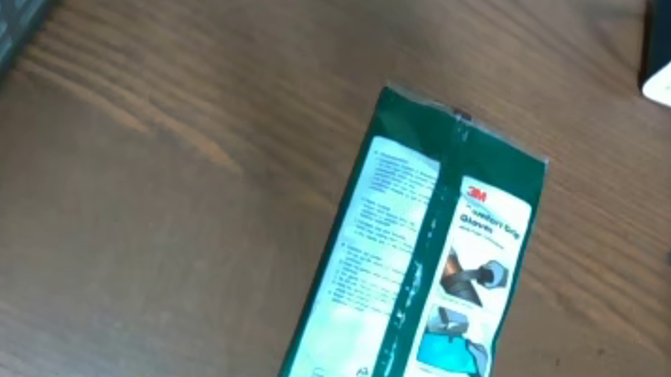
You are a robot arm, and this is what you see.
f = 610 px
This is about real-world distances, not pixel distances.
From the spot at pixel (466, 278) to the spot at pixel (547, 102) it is 164 mm.
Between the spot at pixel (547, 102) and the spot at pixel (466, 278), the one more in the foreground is the spot at pixel (466, 278).
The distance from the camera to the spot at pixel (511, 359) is 417 mm.
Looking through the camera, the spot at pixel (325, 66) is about 435 mm away.
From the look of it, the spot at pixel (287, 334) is 387 mm from the camera.
